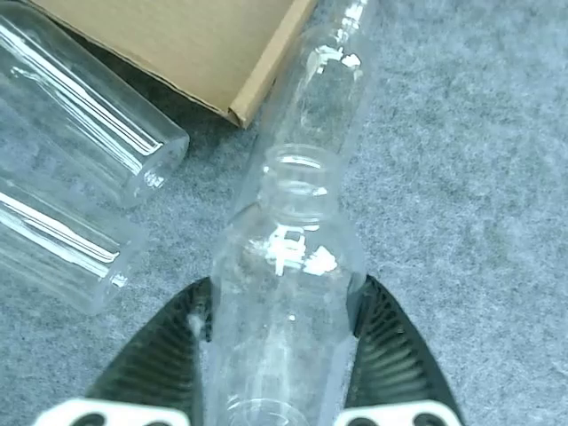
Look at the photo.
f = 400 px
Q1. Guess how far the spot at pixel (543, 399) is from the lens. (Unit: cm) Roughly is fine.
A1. The range from the camera to the spot at pixel (543, 399) is 21 cm.

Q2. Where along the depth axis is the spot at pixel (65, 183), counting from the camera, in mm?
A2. Measured from the camera, the spot at pixel (65, 183) is 192 mm away.

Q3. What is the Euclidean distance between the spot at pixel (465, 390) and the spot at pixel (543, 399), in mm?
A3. Straight-line distance, the spot at pixel (465, 390) to the spot at pixel (543, 399): 43 mm.

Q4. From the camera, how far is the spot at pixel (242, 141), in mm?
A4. The spot at pixel (242, 141) is at a depth of 194 mm.

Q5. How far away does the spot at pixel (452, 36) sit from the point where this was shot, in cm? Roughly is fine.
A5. From the viewpoint of this photo, the spot at pixel (452, 36) is 19 cm away.

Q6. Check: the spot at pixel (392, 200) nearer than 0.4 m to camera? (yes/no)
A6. Yes.

